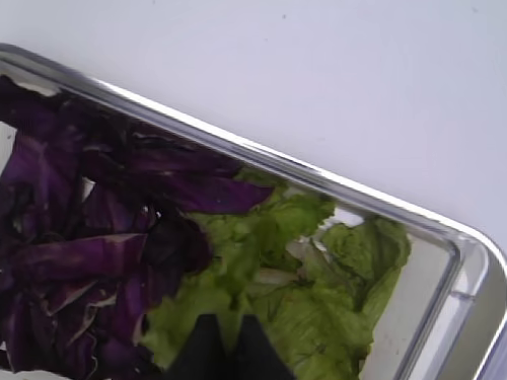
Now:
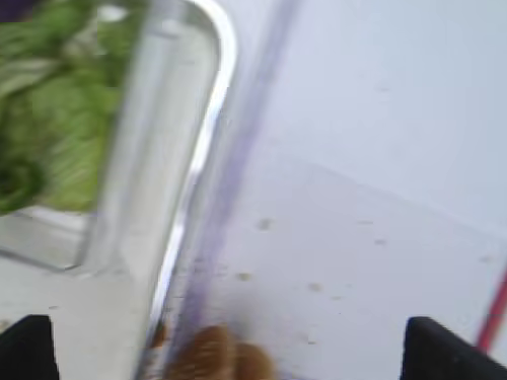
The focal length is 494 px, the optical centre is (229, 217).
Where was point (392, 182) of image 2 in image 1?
out of view
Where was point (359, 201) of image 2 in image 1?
out of view
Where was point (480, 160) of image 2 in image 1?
out of view
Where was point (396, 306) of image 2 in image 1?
out of view
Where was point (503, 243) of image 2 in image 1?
out of view
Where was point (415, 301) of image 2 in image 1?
out of view
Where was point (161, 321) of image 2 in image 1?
out of view
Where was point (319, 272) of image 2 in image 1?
out of view
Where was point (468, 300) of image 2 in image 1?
out of view
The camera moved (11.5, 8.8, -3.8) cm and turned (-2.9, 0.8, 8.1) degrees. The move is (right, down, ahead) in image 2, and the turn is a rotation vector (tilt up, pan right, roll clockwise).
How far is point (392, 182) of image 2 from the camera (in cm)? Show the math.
Match in image 1: out of view, so can't triangulate
Estimated depth ≈ 27.1 cm
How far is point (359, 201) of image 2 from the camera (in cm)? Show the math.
Match in image 1: out of view, so can't triangulate
Estimated depth ≈ 27.4 cm
